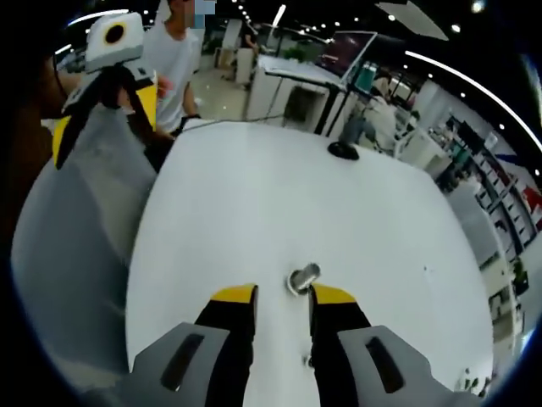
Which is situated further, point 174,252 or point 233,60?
point 233,60

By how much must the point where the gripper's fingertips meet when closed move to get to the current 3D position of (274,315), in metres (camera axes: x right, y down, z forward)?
(-0.007, 0.079, 0.080)

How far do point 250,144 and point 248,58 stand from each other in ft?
11.090

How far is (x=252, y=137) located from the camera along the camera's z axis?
17.72 inches

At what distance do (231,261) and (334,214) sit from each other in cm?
21.8

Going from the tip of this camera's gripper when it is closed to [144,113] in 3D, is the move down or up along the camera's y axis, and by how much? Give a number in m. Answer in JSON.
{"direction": "up", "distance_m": 0.137}

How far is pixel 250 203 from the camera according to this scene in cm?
31.2

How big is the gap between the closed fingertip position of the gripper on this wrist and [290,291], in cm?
12.1

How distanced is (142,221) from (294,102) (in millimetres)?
2417

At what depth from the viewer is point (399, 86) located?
2.556 metres

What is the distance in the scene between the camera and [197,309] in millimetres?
184

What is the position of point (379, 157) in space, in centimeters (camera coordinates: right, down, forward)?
(41.3, -20.1, 62.2)

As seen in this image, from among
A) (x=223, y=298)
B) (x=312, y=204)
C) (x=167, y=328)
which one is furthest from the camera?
(x=312, y=204)

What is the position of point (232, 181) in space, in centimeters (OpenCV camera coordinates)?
(-8.6, -5.0, 33.4)

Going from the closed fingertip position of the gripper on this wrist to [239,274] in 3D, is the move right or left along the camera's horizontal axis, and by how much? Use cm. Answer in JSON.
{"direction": "left", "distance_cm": 5.6}

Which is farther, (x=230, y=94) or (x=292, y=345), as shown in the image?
(x=230, y=94)

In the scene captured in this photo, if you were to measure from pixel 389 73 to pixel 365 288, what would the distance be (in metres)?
4.182

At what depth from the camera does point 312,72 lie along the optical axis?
542 mm

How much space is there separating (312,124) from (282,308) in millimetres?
2305

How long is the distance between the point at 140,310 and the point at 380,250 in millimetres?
428

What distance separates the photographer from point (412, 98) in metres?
2.510

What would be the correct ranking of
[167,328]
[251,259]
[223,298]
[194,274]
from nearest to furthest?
1. [223,298]
2. [167,328]
3. [194,274]
4. [251,259]

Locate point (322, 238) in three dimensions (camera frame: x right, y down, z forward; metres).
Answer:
(0.078, 0.055, 0.303)

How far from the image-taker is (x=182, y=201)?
0.277 meters

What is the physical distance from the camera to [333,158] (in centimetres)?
49.1

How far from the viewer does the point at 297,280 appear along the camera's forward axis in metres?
0.211

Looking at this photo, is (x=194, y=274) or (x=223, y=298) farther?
(x=194, y=274)
